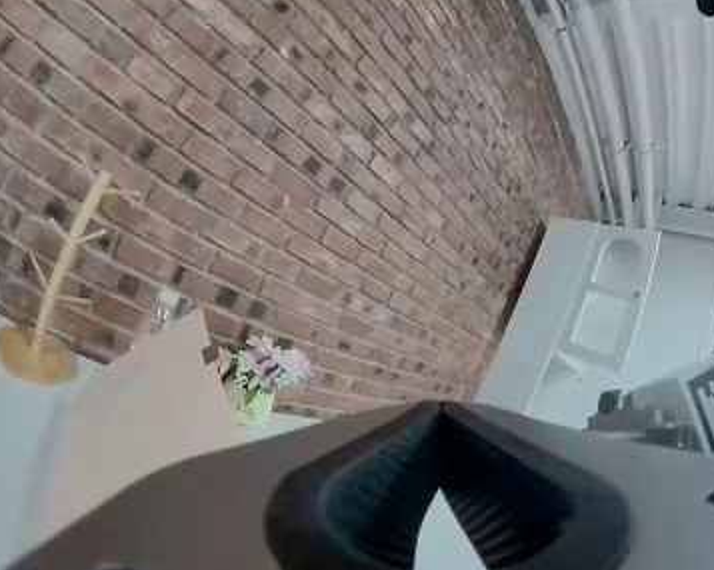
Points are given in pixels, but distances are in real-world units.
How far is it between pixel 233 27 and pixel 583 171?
2.108 metres

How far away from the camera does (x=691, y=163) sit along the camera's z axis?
1165 millimetres

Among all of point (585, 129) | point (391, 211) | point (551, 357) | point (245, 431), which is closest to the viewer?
point (245, 431)

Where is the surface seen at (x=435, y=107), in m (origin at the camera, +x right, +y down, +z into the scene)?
(0.221, -0.554, 0.819)

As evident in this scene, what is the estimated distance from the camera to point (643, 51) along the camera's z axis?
2.783ft

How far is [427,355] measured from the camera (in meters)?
1.102

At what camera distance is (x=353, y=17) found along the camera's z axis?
1.993ft

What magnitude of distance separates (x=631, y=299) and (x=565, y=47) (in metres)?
1.207

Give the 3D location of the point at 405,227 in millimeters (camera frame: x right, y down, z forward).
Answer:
(140, -174, 887)

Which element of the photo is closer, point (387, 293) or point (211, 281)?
point (211, 281)

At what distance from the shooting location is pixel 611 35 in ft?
2.708

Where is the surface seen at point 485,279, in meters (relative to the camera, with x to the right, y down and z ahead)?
(0.534, -0.020, 1.191)

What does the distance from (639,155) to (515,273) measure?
1083 mm

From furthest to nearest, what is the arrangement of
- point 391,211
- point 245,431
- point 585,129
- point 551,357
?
point 585,129
point 551,357
point 391,211
point 245,431

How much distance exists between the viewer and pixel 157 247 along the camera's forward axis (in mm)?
572

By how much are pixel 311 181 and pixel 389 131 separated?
26.7cm

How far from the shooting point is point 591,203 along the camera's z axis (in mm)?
1794

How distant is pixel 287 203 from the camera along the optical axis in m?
0.687

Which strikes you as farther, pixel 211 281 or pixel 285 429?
pixel 285 429

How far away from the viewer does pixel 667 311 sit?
1.475 metres

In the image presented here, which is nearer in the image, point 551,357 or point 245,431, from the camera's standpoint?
point 245,431

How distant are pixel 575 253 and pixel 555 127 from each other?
28.52 inches

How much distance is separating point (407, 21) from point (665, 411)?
1.013m
